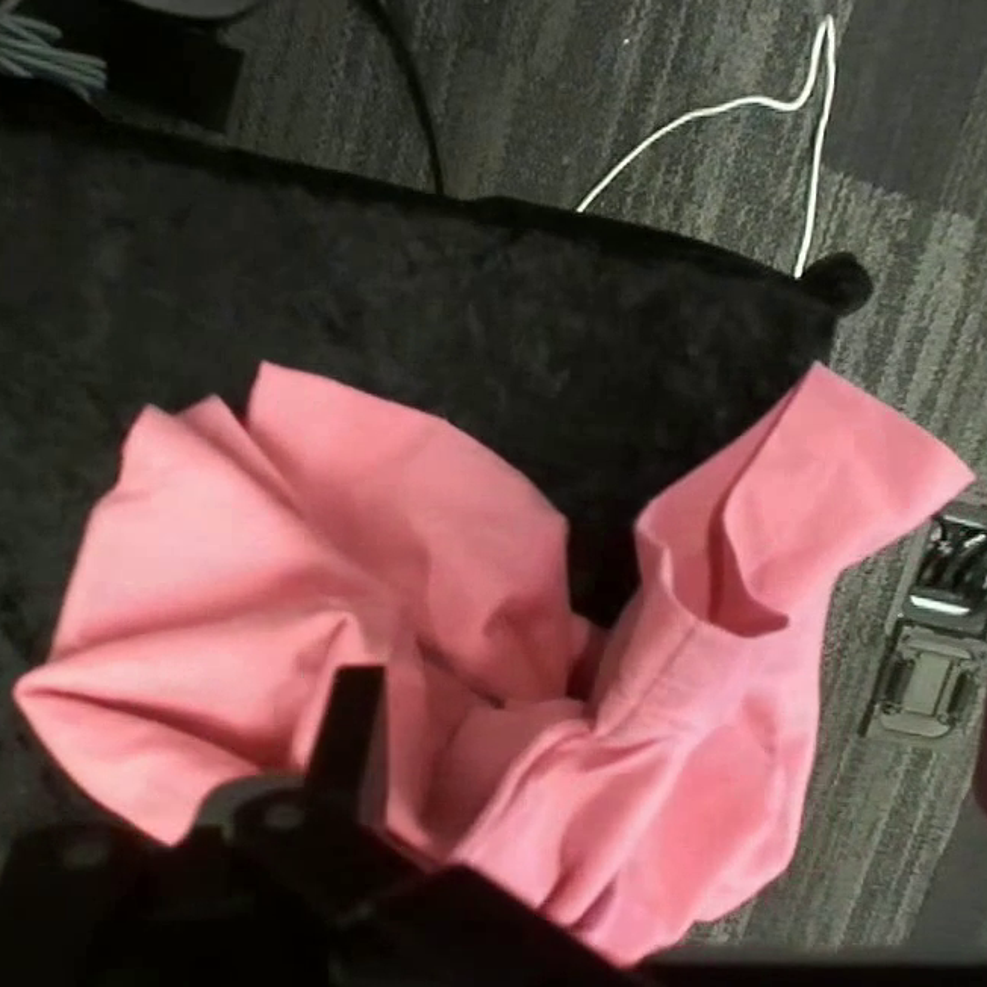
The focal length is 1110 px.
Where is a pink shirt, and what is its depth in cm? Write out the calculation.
Pixel: (323, 539)
Edge pixels: (101, 502), (817, 689)
Apparent size = √((817 − 101)² + (689 − 502)²) = 740 px
True size ≈ 17.4 cm
Distance = focal length × true size / apparent size = 1110 × 17.4 / 740 = 26.1 cm
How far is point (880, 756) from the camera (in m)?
1.462
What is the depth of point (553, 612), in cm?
28.7
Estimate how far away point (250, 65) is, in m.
1.101
